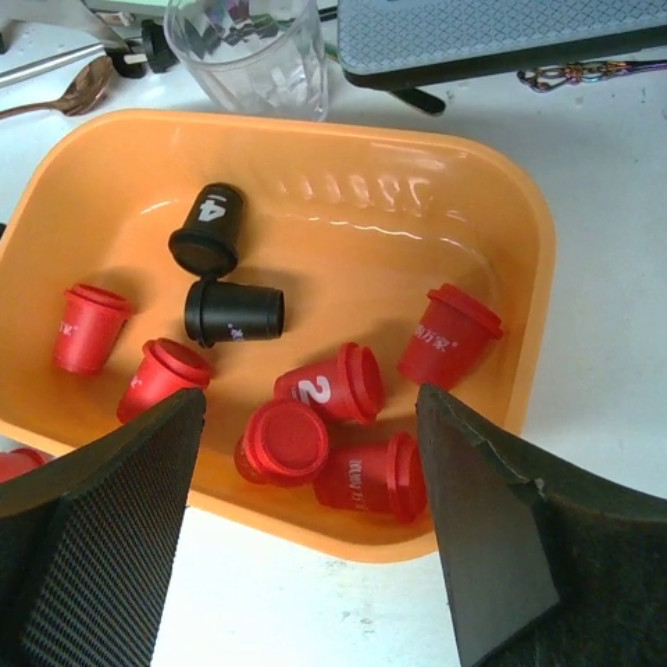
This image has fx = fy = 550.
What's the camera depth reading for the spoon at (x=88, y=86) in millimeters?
351 mm.
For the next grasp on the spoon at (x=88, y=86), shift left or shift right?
Left.
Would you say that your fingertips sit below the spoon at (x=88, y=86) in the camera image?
Yes.
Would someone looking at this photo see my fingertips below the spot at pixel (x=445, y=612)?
No.
